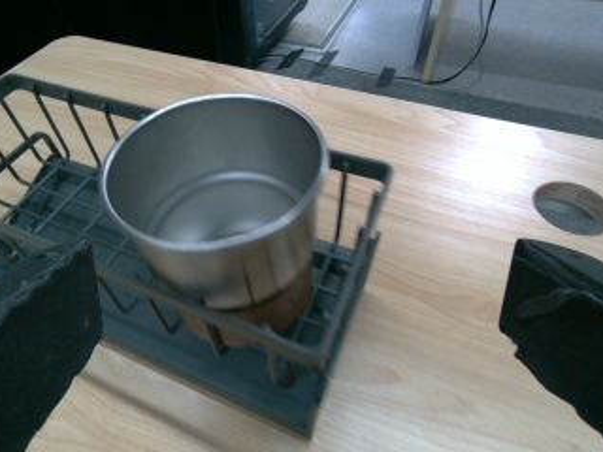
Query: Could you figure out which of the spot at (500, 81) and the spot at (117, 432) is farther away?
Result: The spot at (500, 81).
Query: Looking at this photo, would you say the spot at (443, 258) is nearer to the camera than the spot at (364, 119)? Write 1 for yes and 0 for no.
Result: 1
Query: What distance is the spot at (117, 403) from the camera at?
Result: 21.0 cm.
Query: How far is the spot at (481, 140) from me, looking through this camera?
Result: 34.2 cm.
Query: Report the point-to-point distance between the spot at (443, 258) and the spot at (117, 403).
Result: 21.1 cm.
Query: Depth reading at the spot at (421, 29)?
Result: 163.0 cm.
